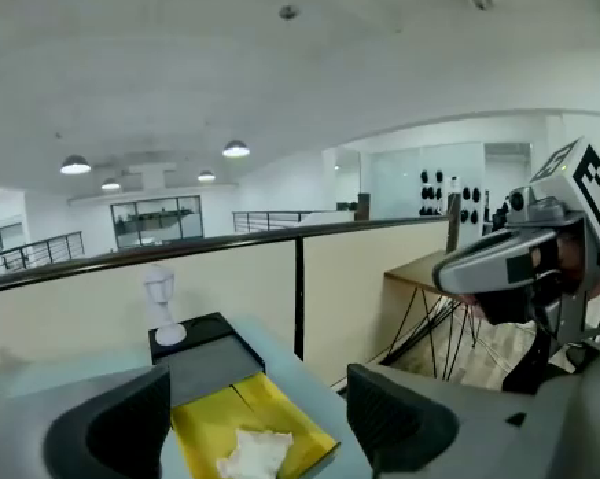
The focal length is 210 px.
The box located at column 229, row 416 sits 28 cm from the camera.
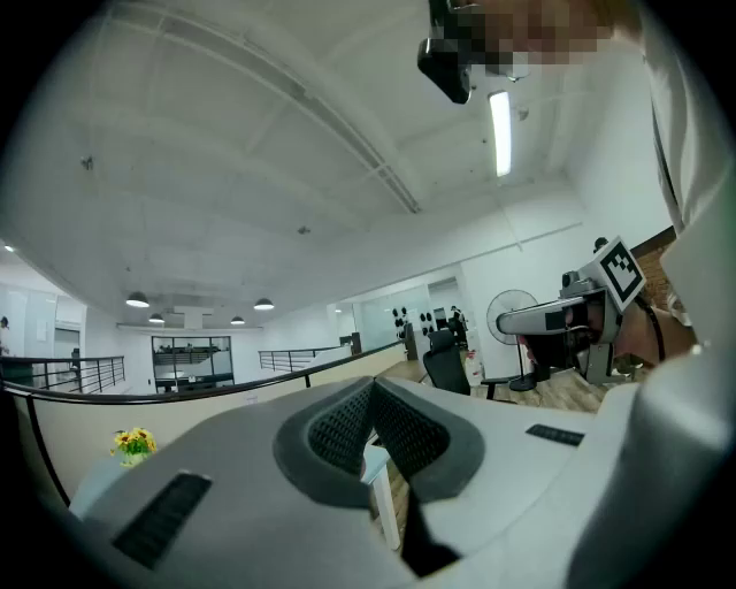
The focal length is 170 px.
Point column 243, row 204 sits 243 cm from the camera.
